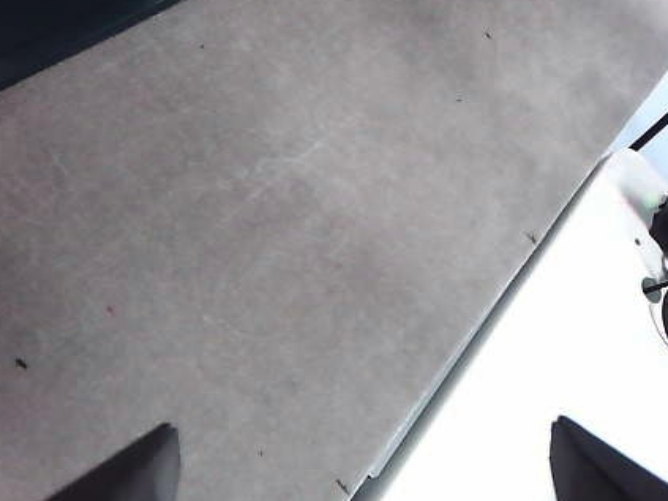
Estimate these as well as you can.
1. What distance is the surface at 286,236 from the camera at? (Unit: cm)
39.1 centimeters.
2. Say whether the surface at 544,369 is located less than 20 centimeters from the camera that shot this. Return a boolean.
False
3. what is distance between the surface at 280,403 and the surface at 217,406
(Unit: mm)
32 millimeters.
